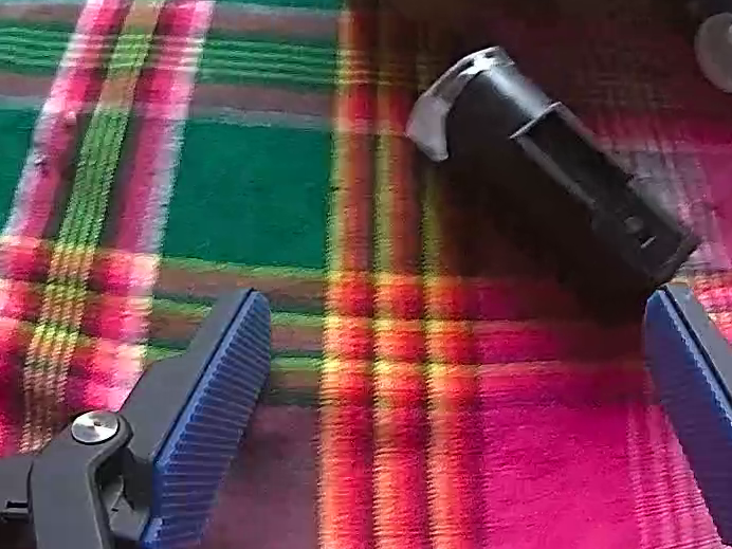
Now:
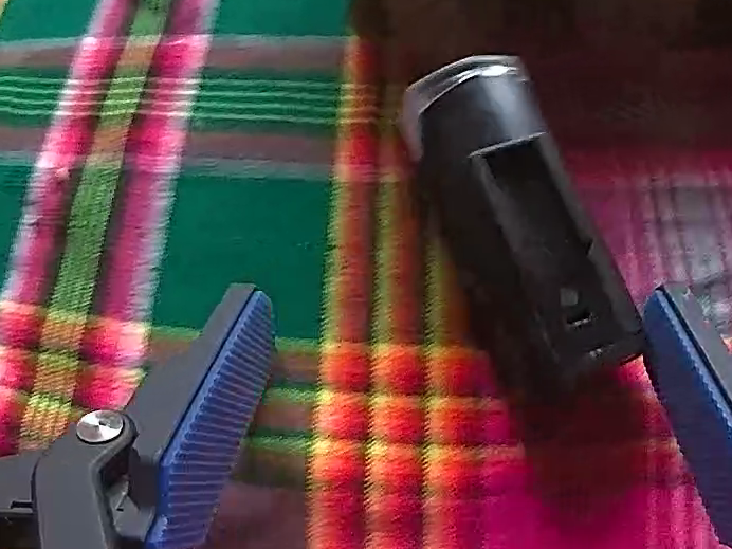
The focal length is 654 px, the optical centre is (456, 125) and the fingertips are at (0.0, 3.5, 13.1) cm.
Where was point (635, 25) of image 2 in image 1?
[597, 11]
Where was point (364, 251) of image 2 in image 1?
[365, 192]
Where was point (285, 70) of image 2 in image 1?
[285, 35]
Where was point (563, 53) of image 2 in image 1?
[534, 31]
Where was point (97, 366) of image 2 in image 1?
[107, 295]
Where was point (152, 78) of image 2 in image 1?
[159, 36]
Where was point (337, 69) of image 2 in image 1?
[335, 37]
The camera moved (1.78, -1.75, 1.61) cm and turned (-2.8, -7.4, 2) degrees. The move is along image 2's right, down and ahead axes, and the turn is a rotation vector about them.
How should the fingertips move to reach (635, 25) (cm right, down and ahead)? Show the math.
Same point in image 1: (597, 11)
Lens distortion: small
With the camera's turn undone = (597, 11) rotated by (2.8, 7.4, -2) degrees = (685, -34)
Disparity in y = -34 - 25 = -59 px
Pixels from centre = -34 - 125 = -159 px
Depth = (focal length * move down - pixels from centre * move ahead) / disparity = (654 * (-1.75) - (-159) * 1.61) / (-59) = (-1144.5 - (-255.99)) / (-59) = -888.51 / (-59) = 15.1 cm
Right of the camera = (x - centre x) * depth / focal length = (635 - 456) * 15.1 / 654 = 4.1 cm
Down from the camera = (y - centre y) * depth / focal length = (25 - 125) * 15.1 / 654 = -2.3 cm
Offset = (right, down, depth) - fingertips = (4.1, -2.3, 15.1) - (0.0, 3.5, 13.1) = (4.1, -5.8, 2.0) cm
Between the fingers? no
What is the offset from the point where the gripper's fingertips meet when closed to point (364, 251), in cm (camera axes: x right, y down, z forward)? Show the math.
Same point in image 1: (365, 192)
Lens distortion: small
With the camera's turn undone = (365, 192) rotated by (2.8, 7.4, -2) degrees = (452, 161)
Disparity in y = 161 - 251 = -90 px
Pixels from centre = 161 - 125 = 36 px
Depth = (focal length * move down - pixels from centre * move ahead) / disparity = (654 * (-1.75) - 36 * 1.61) / (-90) = (-1144.5 - 57.96) / (-90) = -1202.46 / (-90) = 13.4 cm
Right of the camera = (x - centre x) * depth / focal length = (364 - 456) * 13.4 / 654 = -1.9 cm
Down from the camera = (y - centre y) * depth / focal length = (251 - 125) * 13.4 / 654 = 2.6 cm
Offset = (right, down, depth) - fingertips = (-1.9, 2.6, 13.4) - (0.0, 3.5, 13.1) = (-1.9, -0.9, 0.3) cm
Between the fingers? yes
